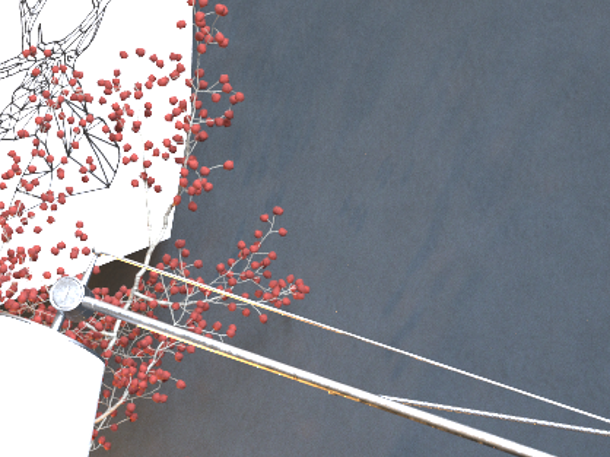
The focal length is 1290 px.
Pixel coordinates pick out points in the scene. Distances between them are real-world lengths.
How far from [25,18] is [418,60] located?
0.65 metres

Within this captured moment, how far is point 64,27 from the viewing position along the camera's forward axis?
5.61 ft

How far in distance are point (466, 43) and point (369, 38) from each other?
138mm

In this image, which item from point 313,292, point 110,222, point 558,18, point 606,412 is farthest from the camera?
point 110,222

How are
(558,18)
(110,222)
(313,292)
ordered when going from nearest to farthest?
(558,18) → (313,292) → (110,222)

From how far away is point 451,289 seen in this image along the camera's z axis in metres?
1.26

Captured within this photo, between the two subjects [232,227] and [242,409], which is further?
[232,227]

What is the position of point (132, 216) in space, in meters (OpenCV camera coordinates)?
(-0.20, -0.01, 1.46)

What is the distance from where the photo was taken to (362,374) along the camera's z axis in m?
1.31

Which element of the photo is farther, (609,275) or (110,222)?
(110,222)

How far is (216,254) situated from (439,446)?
0.42 meters

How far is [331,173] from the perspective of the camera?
1.42 m

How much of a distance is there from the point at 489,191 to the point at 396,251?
0.39 feet

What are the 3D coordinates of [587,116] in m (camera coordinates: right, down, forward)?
(0.26, -0.10, 1.21)

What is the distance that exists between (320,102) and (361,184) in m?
0.13

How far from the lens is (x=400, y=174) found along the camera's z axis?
4.43 feet

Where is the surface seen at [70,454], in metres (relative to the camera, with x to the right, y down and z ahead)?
(-0.14, 0.13, 0.75)

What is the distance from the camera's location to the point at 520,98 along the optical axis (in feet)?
4.17

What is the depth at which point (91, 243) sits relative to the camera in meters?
1.50

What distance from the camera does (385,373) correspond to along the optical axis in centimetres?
129

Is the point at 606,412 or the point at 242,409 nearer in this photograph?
the point at 606,412

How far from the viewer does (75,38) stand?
5.53 ft

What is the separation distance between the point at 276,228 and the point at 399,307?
0.22 metres
